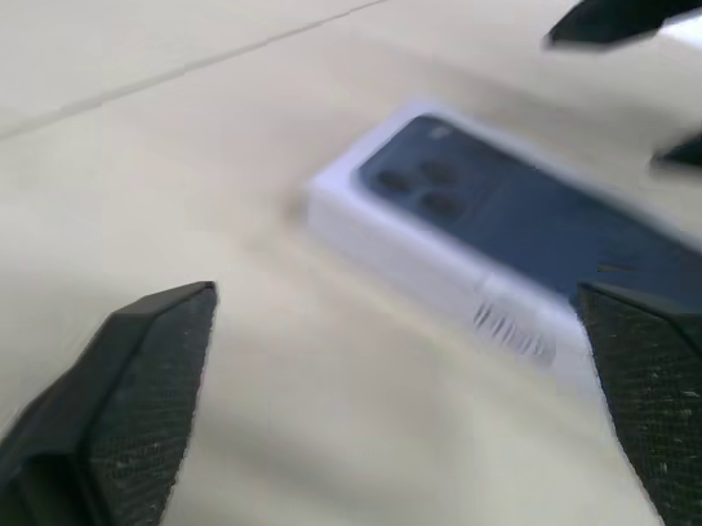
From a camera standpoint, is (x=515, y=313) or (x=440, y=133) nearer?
(x=515, y=313)

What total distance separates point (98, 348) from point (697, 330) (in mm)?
83

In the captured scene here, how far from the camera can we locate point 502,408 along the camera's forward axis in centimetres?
15.9

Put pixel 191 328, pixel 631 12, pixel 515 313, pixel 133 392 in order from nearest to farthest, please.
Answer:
pixel 133 392, pixel 191 328, pixel 515 313, pixel 631 12

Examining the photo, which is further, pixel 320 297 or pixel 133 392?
pixel 320 297

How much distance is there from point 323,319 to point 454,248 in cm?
5.0

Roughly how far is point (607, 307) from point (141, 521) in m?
0.081

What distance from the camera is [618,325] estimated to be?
3.39 inches

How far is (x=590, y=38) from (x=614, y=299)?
181 millimetres

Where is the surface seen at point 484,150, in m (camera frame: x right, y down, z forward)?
(0.058, -0.049, 0.219)

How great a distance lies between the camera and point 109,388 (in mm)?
61

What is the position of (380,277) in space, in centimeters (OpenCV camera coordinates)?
(1.1, 0.5, 18.9)

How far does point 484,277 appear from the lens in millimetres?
166

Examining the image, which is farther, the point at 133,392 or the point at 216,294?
the point at 216,294

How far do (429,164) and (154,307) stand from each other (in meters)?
0.147

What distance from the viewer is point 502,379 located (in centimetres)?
16.8

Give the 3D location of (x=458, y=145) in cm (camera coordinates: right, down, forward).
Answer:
(4.6, -5.1, 21.8)

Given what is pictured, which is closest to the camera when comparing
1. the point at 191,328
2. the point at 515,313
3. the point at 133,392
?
the point at 133,392

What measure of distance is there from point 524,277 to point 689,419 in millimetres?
103

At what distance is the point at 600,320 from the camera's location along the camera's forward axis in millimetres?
92

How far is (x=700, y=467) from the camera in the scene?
66 mm

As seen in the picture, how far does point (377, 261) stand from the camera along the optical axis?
185mm

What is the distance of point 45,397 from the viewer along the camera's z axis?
62 millimetres
